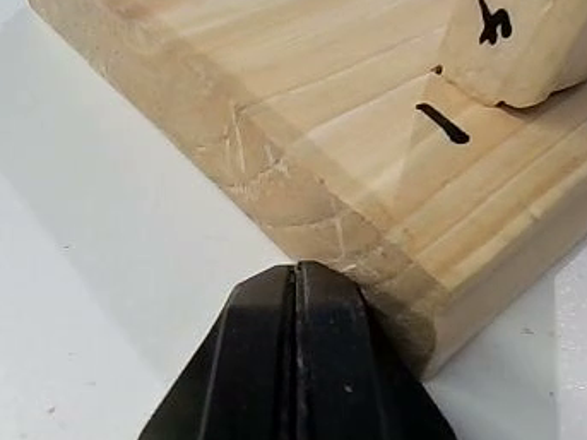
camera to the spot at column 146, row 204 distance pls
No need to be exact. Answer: 4 inches
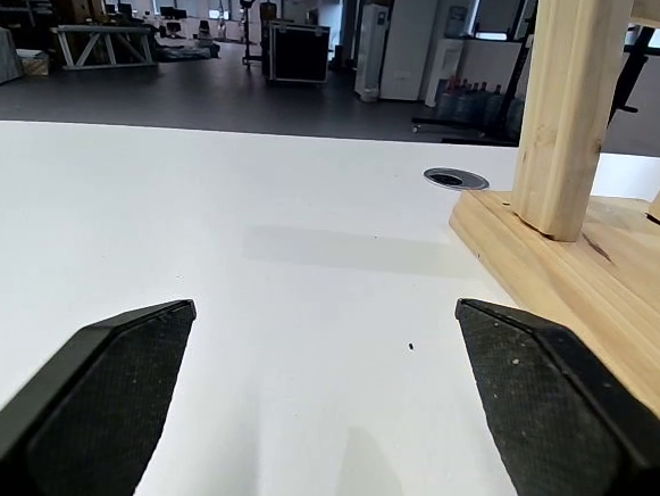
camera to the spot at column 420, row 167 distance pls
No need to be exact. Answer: 14 inches
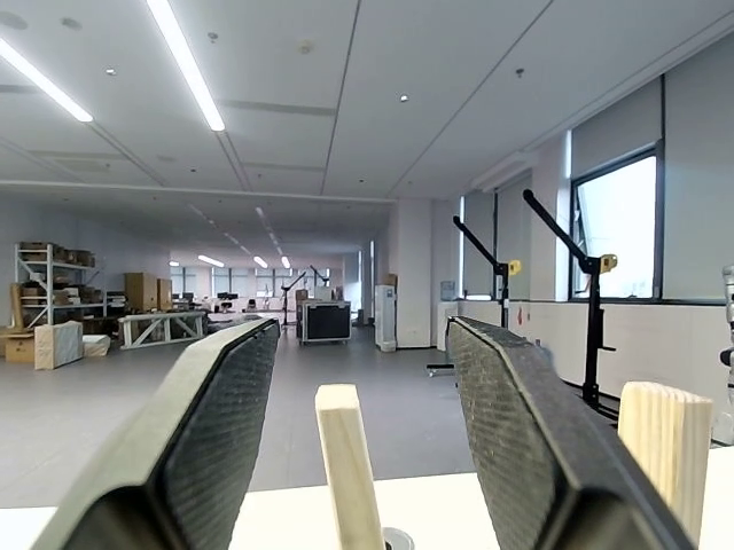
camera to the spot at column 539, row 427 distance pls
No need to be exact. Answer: 2 inches
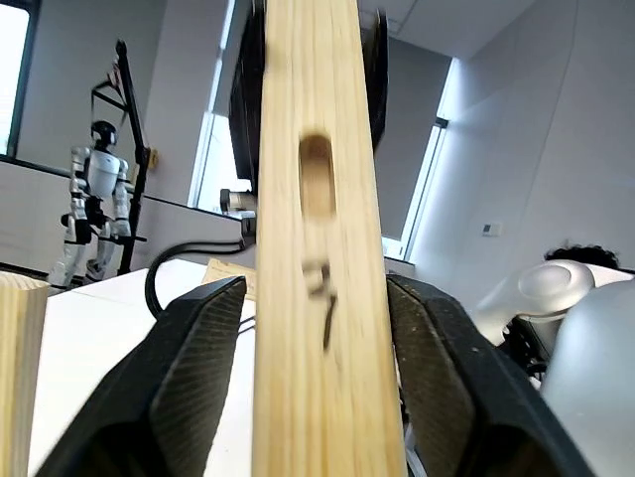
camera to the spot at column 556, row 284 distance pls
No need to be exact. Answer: 10 inches
